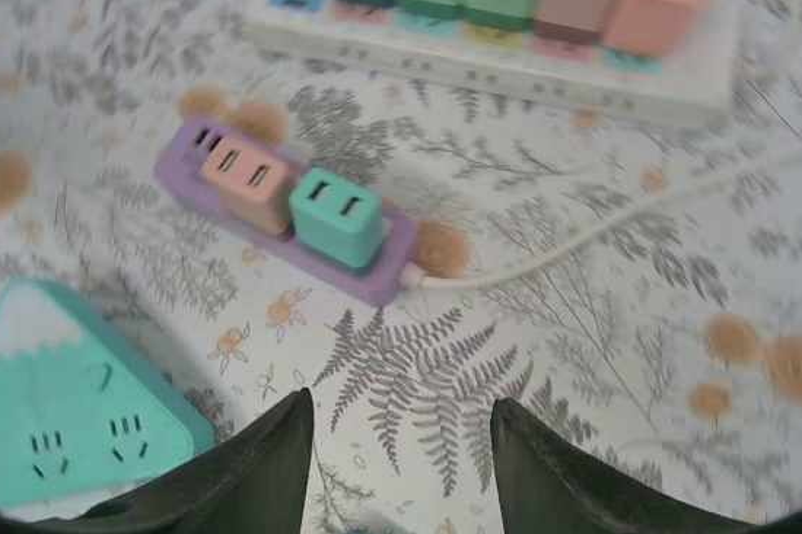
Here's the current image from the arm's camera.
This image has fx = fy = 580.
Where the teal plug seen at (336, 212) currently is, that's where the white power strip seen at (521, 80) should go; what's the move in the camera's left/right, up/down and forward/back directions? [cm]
10.3 cm left, then 9.8 cm down, then 8.1 cm back.
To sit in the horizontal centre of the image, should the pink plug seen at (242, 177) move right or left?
Right.
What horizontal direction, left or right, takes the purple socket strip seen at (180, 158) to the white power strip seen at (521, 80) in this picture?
Right.
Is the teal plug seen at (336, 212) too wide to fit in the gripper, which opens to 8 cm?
No.
